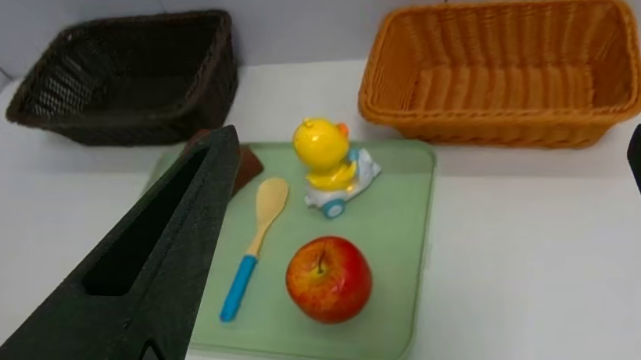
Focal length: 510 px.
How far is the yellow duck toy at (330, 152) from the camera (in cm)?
51.0
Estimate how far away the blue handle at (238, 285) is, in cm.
52.4
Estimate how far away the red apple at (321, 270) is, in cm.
46.9
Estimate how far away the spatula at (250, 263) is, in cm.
59.7
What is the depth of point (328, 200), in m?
0.554
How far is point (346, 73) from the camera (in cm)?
72.3
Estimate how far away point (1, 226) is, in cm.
68.2
